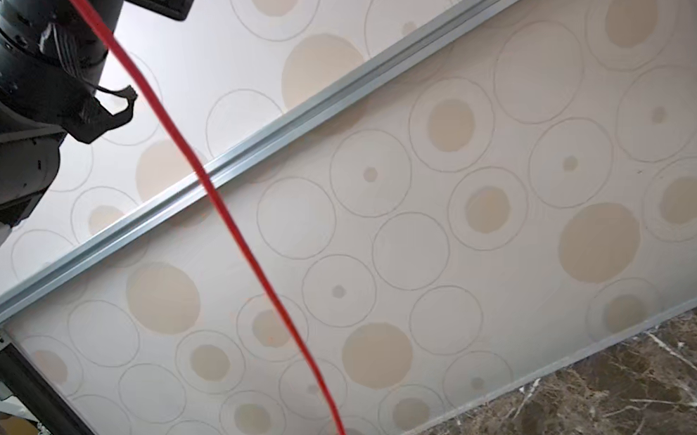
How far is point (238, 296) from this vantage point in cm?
66.2

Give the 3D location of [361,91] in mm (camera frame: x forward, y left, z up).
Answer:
(556, -16, 129)

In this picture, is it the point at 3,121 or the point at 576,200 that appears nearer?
the point at 3,121

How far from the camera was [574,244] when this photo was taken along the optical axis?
622 millimetres

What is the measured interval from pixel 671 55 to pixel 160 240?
2.178ft

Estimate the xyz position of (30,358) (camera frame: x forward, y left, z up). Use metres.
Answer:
(0.703, 0.476, -0.202)

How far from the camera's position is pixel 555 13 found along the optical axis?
559 mm

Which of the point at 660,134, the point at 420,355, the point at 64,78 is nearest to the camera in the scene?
the point at 64,78

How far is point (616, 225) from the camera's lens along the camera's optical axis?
0.614 metres

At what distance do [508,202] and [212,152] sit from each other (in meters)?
0.381

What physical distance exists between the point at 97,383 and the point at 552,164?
716 millimetres

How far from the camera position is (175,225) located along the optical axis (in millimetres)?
638

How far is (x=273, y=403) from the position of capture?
70.4 centimetres

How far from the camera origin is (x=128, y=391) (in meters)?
0.711

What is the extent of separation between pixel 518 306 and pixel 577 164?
192mm

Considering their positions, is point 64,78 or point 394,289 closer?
point 64,78

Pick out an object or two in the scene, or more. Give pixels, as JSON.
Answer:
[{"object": "red cable", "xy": [243, 245]}]

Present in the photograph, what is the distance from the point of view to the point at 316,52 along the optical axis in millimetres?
576
